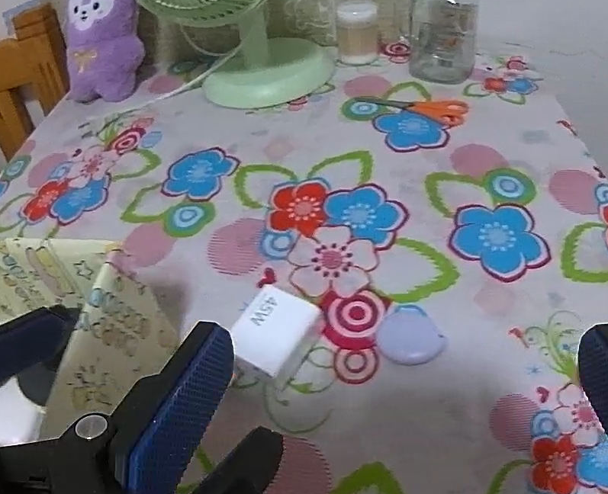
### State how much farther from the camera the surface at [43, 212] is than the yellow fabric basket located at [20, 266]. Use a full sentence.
The distance from the camera to the surface at [43, 212] exceeds that to the yellow fabric basket located at [20, 266] by 17.4 cm.

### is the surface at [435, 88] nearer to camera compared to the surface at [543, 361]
no

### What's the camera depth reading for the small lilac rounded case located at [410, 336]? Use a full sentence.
Measured from the camera, the small lilac rounded case located at [410, 336] is 29.7 cm away.

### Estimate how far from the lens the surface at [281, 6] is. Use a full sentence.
The depth at the surface at [281, 6] is 61.1 cm.

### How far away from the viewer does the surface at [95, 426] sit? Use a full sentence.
As far as I can tell, the surface at [95, 426] is 8.2 cm from the camera.

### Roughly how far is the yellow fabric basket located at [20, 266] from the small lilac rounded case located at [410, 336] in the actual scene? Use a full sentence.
The 3D distance between the yellow fabric basket located at [20, 266] and the small lilac rounded case located at [410, 336] comes to 27.0 cm.

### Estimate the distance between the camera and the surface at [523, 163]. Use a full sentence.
The distance from the camera to the surface at [523, 163] is 40.1 cm.

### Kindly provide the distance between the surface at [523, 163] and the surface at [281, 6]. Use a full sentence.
The distance of the surface at [523, 163] from the surface at [281, 6] is about 41.8 cm.

